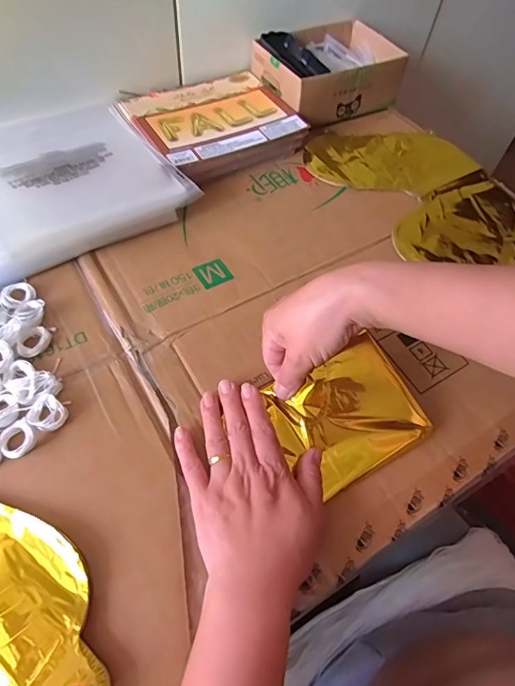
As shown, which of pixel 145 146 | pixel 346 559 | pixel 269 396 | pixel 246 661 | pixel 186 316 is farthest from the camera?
pixel 145 146

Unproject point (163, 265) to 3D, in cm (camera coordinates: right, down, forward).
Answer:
(-9.9, -8.2, 45.6)

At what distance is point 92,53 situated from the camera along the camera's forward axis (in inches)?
22.43

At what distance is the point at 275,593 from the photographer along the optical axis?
0.875 ft

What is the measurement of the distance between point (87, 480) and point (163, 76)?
556 mm

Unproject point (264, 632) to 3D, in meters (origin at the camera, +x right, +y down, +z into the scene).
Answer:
(0.004, 0.167, 0.251)

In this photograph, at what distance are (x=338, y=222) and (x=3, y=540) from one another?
1.442 feet

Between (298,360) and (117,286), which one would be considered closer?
(298,360)

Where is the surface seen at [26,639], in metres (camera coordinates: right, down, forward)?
(-0.146, 0.187, 0.274)

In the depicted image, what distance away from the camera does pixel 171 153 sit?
20.14 inches

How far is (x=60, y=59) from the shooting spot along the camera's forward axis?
0.556 meters

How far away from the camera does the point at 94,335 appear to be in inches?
15.99

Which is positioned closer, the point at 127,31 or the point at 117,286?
the point at 117,286

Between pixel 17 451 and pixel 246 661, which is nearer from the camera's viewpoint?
pixel 246 661

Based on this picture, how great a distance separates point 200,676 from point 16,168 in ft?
1.698

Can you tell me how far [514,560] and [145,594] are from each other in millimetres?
474

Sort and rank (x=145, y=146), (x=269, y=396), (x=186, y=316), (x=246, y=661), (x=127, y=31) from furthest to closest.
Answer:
1. (x=127, y=31)
2. (x=145, y=146)
3. (x=186, y=316)
4. (x=269, y=396)
5. (x=246, y=661)

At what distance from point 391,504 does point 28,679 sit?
0.271m

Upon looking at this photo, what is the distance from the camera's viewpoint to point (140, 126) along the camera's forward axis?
0.539 meters

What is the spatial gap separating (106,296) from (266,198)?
0.227 metres

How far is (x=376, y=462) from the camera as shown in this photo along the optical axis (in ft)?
1.180

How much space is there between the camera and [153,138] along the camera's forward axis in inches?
20.68

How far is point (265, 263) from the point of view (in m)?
0.464
